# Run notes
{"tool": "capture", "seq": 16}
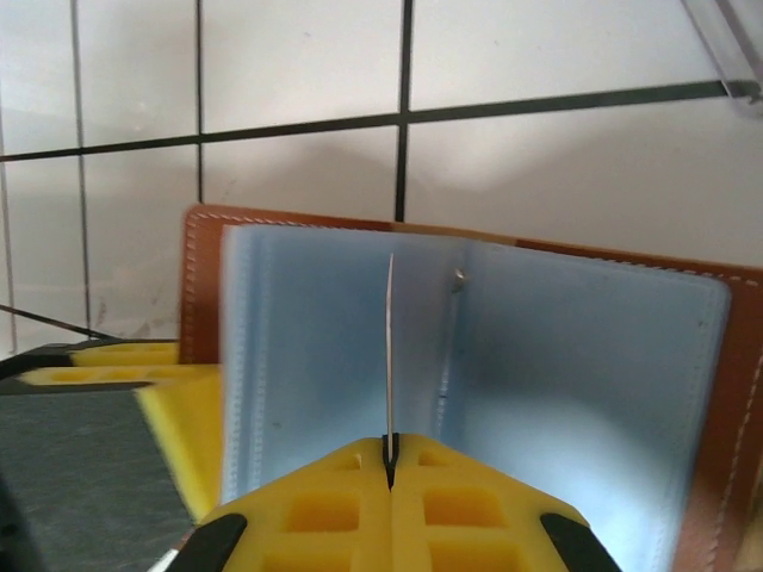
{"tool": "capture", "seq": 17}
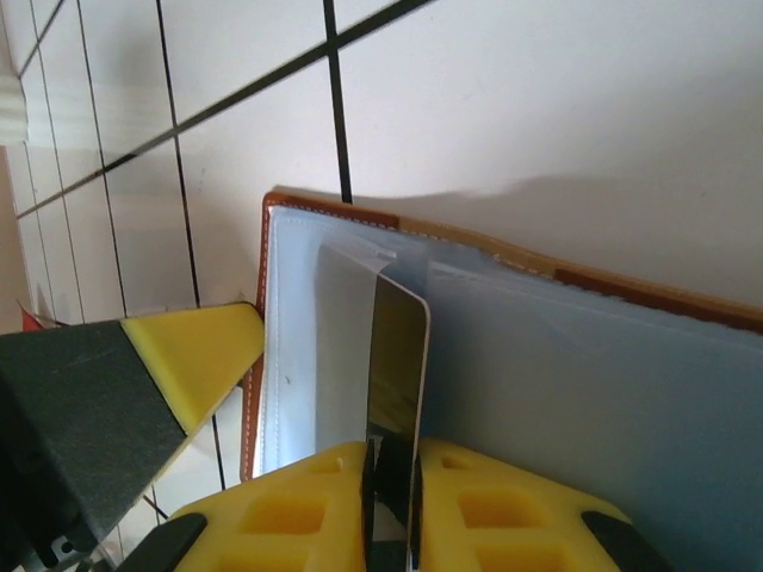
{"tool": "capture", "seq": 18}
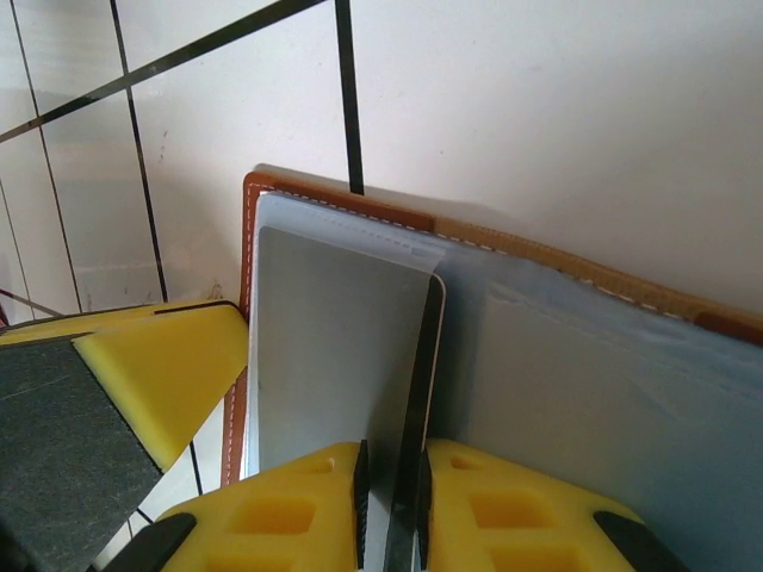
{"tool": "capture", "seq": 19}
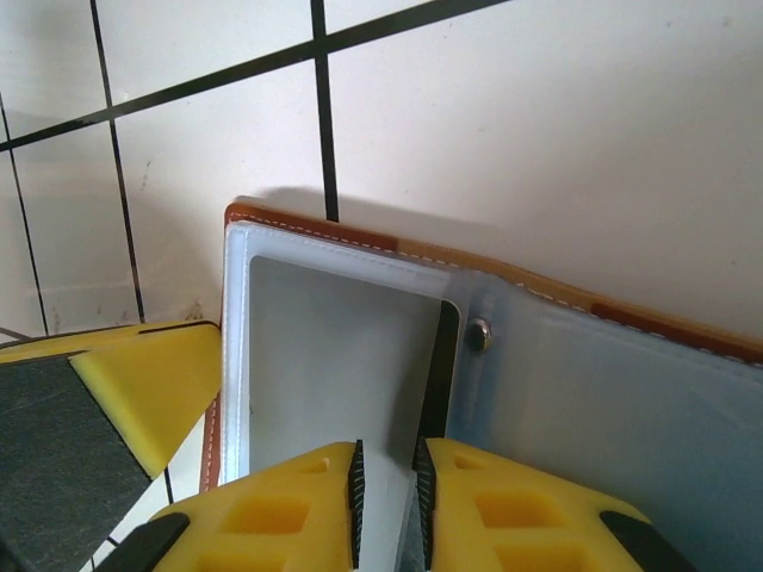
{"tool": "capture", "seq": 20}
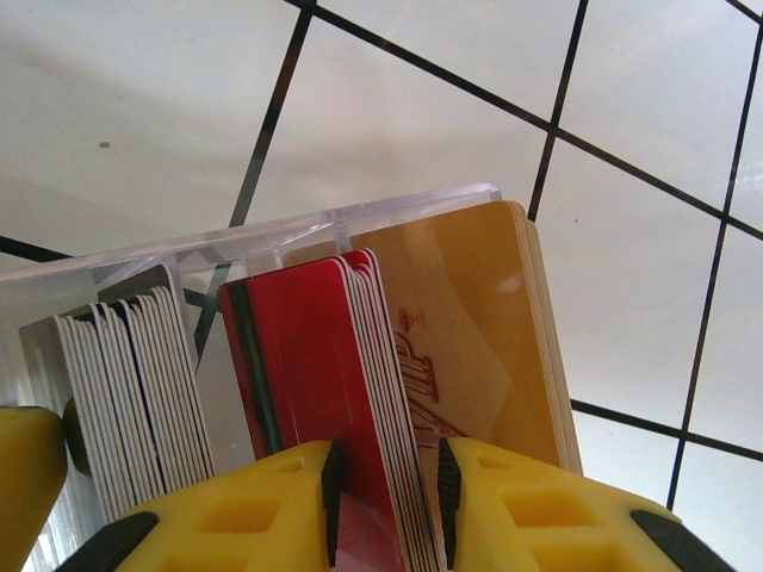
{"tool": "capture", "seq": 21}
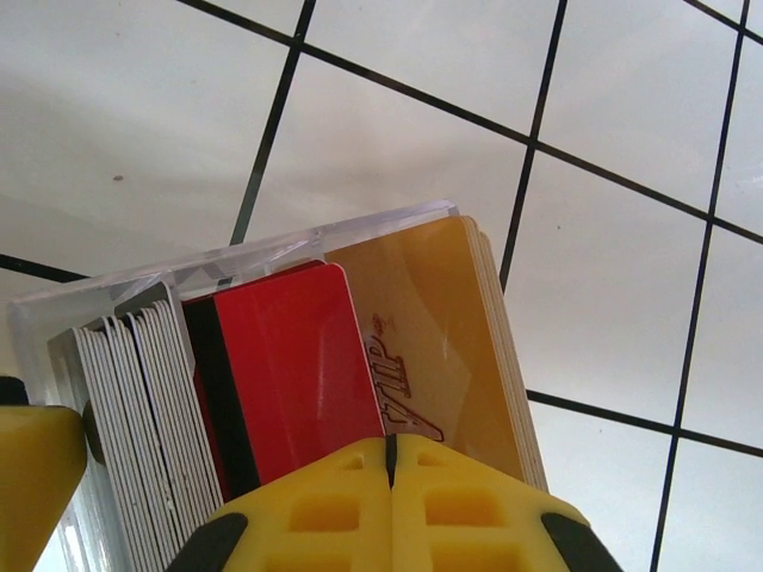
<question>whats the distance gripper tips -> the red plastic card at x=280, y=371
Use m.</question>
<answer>Around 0.030 m</answer>
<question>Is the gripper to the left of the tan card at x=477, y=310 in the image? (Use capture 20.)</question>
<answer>Yes</answer>
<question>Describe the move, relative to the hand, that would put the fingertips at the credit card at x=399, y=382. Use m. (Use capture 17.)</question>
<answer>0.002 m to the right, 0.016 m up and 0.005 m forward</answer>
